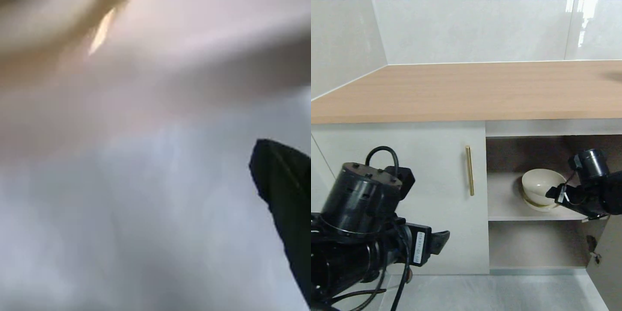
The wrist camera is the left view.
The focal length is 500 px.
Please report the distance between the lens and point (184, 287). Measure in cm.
About 64.9 cm.

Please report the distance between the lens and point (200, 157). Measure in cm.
About 65.3 cm.

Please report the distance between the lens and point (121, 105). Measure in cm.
About 52.0 cm.

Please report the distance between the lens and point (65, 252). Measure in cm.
About 66.4 cm.

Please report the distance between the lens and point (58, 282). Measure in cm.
About 66.3 cm.

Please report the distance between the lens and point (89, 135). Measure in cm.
About 52.7 cm.

